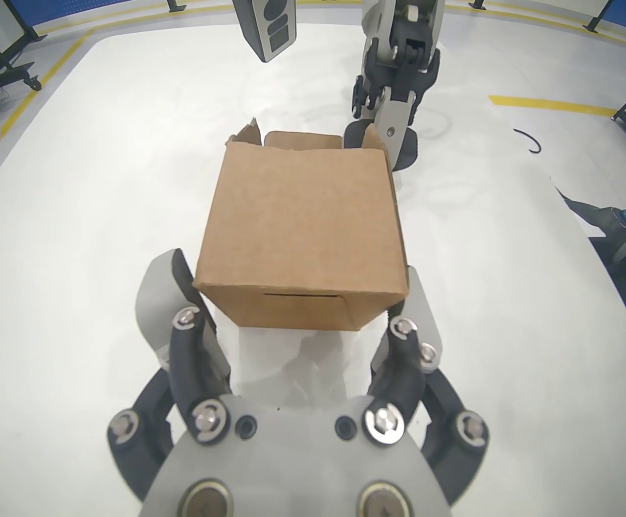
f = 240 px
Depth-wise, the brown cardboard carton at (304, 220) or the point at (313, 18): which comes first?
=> The brown cardboard carton at (304, 220).
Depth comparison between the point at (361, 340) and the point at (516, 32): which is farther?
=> The point at (516, 32).
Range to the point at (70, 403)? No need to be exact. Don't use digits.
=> Thirteen centimetres.
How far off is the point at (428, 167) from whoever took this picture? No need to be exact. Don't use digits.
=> Twenty-three centimetres.
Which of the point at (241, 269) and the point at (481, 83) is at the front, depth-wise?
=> The point at (241, 269).
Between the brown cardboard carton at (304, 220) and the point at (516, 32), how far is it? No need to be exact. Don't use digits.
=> Three hundred fourteen centimetres.
